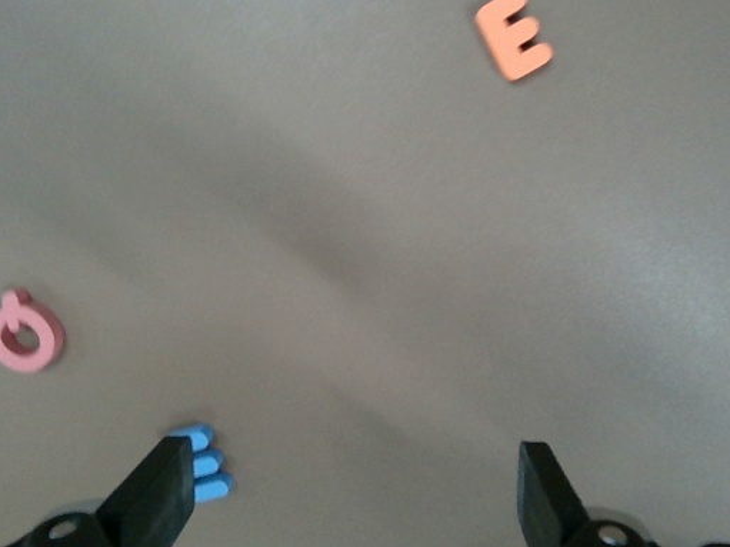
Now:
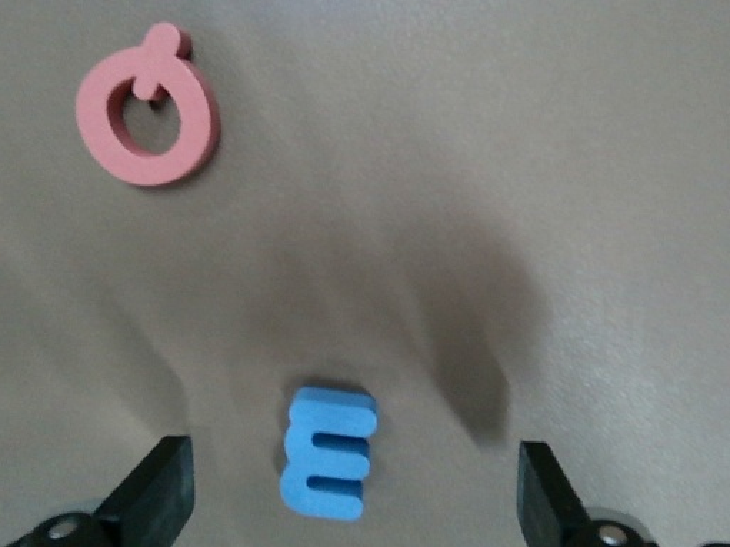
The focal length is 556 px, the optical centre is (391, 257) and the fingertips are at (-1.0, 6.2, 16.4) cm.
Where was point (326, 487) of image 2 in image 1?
[201, 482]
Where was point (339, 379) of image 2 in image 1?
[184, 420]
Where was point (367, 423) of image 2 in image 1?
[202, 440]
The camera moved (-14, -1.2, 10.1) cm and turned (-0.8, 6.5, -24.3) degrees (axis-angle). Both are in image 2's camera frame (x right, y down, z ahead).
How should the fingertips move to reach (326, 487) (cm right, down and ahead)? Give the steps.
Same point in image 1: (201, 482)
Lens distortion: small
Without the rotation = (201, 482) rotated by (0.8, -6.5, 24.3) degrees = (50, 369)
Parallax in x = 50 − 326 = -276 px
Pixels from centre = 50 − 391 = -341 px
Depth = (focal length × move right − pixels from centre × move ahead) ÷ parallax = (556 × (-14) − (-341) × 10.1) ÷ (-276) = (-7784 − (-3444.1)) ÷ (-276) = -4339.9 ÷ (-276) = 15.7 cm
Right of the camera = (x − centre x) × depth ÷ focal length = (326 − 391) × 15.7 ÷ 556 = -1.8 cm
Down from the camera = (y − centre y) × depth ÷ focal length = (487 − 257) × 15.7 ÷ 556 = 6.5 cm
From the fingertips = (right, down, depth) − fingertips = (-1.8, 6.5, 15.7) − (-1.0, 6.2, 16.4) = (-0.8, 0.3, -0.7) cm
Between the fingers? yes
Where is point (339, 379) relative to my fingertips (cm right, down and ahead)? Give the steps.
Same point in image 1: (184, 420)
Lens distortion: small
Without the rotation = (184, 420) rotated by (0.8, -6.5, 24.3) degrees = (60, 302)
Parallax in x = 60 − 339 = -279 px
Pixels from centre = 60 − 391 = -331 px
Depth = (focal length × move right − pixels from centre × move ahead) ÷ parallax = (556 × (-14) − (-331) × 10.1) ÷ (-279) = (-7784 − (-3343.1)) ÷ (-279) = -4440.9 ÷ (-279) = 15.9 cm
Right of the camera = (x − centre x) × depth ÷ focal length = (339 − 391) × 15.9 ÷ 556 = -1.5 cm
Down from the camera = (y − centre y) × depth ÷ focal length = (379 − 257) × 15.9 ÷ 556 = 3.5 cm
From the fingertips = (right, down, depth) − fingertips = (-1.5, 3.5, 15.9) − (-1.0, 6.2, 16.4) = (-0.5, -2.7, -0.5) cm
Between the fingers? no
